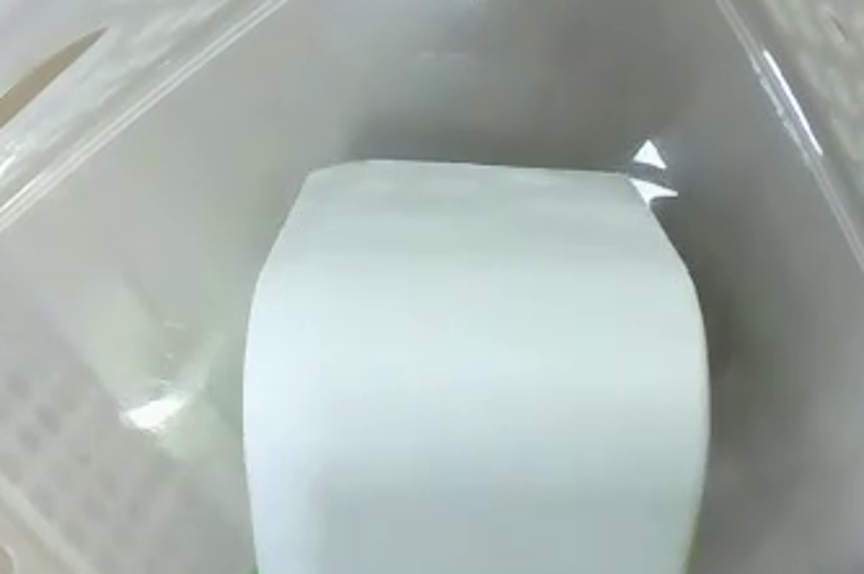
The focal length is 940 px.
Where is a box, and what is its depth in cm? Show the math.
Location: (474, 414)
Edges: (252, 499), (699, 499)
Span in the image = 699 − 252 = 447 px
Actual span ≈ 4.2 cm
Depth = focal length × actual span ÷ span in the image = 940 × 4.2 ÷ 447 = 8.8 cm
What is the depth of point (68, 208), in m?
0.173
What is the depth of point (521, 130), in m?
0.158
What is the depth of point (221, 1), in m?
0.150
